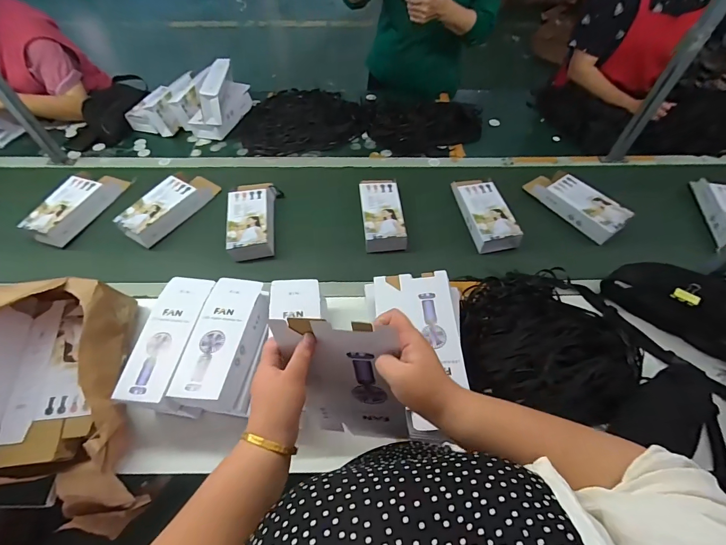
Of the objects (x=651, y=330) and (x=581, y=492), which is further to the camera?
(x=651, y=330)

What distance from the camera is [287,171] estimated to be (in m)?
1.029

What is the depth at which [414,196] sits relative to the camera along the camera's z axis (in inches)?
39.76

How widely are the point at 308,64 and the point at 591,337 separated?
2.599m

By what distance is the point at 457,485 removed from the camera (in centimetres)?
28.1

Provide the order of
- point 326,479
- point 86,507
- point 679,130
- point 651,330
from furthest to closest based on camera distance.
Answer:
1. point 679,130
2. point 651,330
3. point 86,507
4. point 326,479

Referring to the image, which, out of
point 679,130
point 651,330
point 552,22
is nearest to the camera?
point 651,330

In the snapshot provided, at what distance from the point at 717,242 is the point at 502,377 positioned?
0.624m

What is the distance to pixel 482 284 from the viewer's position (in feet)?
2.565

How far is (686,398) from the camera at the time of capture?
25.54 inches

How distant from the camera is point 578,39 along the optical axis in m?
1.020

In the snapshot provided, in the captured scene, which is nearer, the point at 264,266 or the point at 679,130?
the point at 264,266

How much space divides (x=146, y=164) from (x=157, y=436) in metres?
0.734

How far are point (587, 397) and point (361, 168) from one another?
30.53 inches

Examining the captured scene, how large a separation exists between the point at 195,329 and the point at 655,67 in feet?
4.470

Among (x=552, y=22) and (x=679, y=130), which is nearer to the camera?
(x=679, y=130)

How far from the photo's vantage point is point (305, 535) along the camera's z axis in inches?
10.42

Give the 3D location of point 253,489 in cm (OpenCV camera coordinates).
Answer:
(-10.5, 20.9, 34.4)

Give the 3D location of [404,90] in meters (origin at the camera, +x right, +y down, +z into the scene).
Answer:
(0.136, -0.601, 1.183)

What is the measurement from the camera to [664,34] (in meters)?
0.967

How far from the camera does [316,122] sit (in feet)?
3.617

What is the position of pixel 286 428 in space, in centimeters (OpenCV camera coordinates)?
(-8.0, 16.3, 37.5)

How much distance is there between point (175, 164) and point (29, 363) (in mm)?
601
